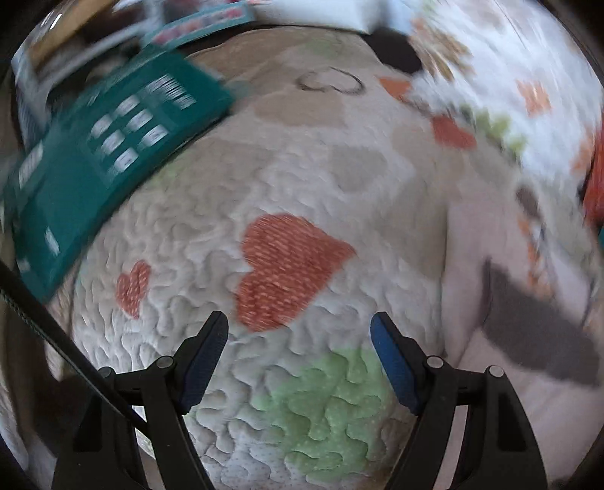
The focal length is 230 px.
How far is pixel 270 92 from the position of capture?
26.6 cm

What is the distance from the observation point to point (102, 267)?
15.8 cm

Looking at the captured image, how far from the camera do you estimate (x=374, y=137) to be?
232 millimetres

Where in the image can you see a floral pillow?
(509, 75)

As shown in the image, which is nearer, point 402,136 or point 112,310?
point 112,310

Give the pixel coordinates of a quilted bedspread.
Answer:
(295, 181)

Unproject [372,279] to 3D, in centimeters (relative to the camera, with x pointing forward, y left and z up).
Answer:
(16.3, -5.3, -2.0)

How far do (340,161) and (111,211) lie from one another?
0.240m

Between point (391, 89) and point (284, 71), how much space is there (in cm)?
18.0

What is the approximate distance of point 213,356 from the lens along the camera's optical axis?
0.300ft

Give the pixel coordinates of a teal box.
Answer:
[101, 169]

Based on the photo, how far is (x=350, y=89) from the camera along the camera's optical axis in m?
0.279

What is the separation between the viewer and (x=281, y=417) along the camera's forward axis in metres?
0.120

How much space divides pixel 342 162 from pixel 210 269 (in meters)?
0.156

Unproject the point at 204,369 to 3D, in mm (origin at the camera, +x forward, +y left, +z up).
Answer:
(80, 38, -47)

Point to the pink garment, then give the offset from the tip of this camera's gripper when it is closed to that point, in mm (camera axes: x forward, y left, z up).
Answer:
[490,301], offset (21, -172, -10)

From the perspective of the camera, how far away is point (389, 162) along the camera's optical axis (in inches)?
8.44

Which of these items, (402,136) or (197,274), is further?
(402,136)

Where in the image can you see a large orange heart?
(286,267)

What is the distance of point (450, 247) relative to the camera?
0.181m

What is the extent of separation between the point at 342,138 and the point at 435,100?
19.6cm
